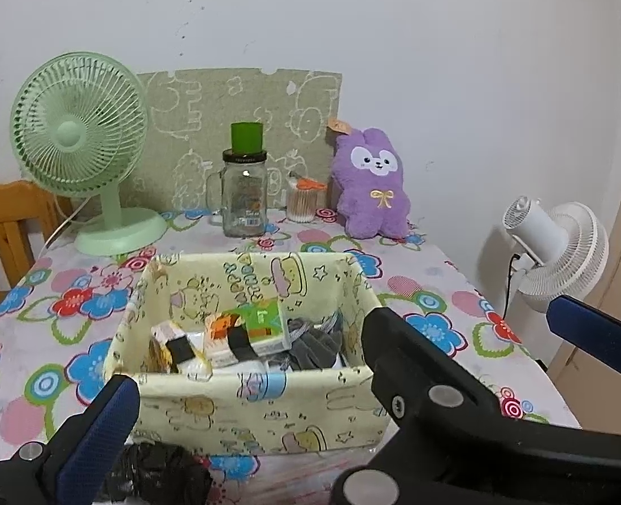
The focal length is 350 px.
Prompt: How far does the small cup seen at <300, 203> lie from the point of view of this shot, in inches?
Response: approx. 24.8 in

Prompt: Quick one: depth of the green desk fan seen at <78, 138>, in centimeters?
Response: approx. 36.2 cm

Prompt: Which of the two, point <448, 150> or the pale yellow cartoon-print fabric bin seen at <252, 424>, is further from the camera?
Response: point <448, 150>

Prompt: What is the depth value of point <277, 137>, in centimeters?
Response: approx. 64.7 cm

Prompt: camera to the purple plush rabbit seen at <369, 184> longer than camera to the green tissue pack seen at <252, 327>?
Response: yes

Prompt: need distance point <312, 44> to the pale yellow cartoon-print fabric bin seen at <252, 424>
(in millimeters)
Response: approx. 626 mm

